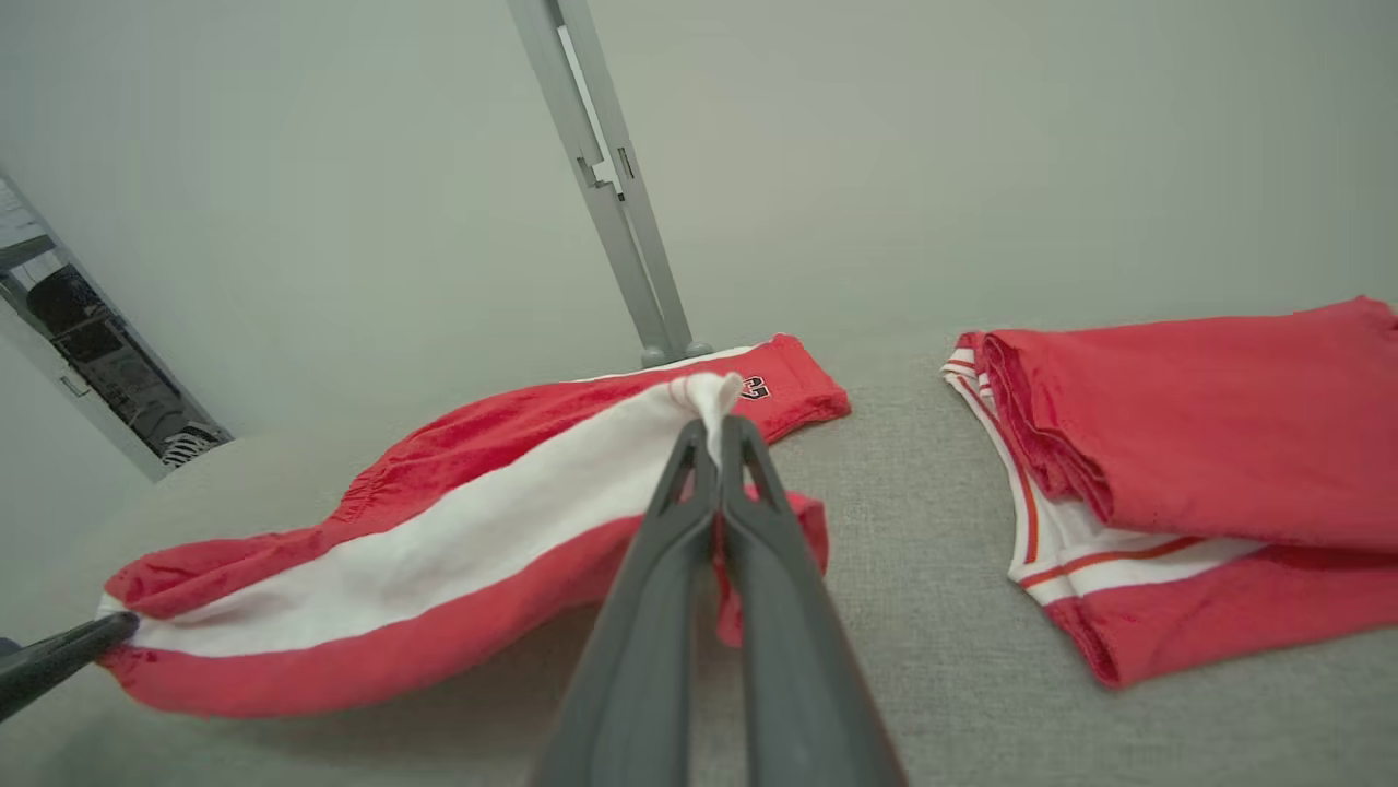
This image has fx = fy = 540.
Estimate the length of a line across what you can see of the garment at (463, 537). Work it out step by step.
Actual size ≈ 36.8 cm
Opposite edges: (131, 694), (821, 369)
Apparent size = √((821 - 131)² + (694 - 369)²) = 763 px
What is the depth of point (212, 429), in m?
1.090
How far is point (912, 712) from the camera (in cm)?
17.9
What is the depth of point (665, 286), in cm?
71.4
